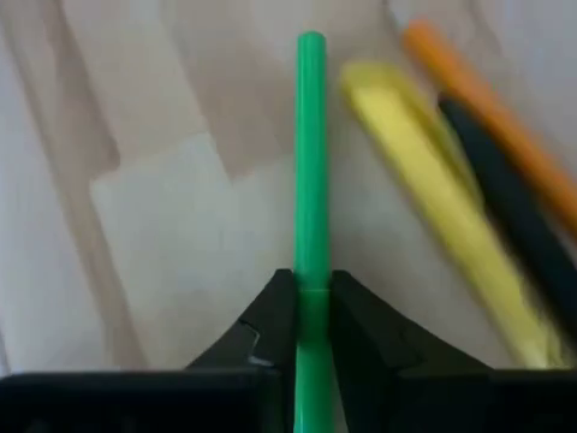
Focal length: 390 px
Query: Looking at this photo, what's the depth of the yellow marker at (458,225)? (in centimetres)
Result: 8.5 centimeters
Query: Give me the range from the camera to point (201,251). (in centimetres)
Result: 9.2 centimeters
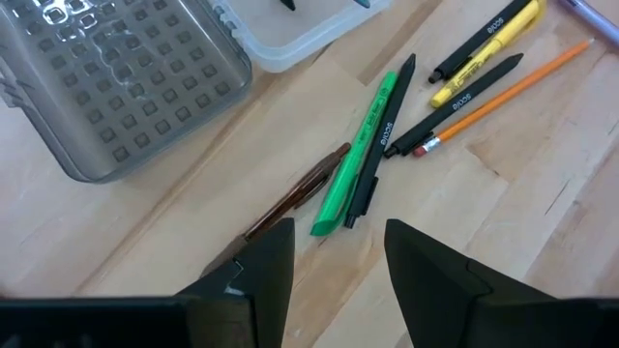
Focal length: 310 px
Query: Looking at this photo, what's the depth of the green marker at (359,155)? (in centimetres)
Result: 22.9 centimeters
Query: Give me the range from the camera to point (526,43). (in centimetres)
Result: 26.5 centimeters
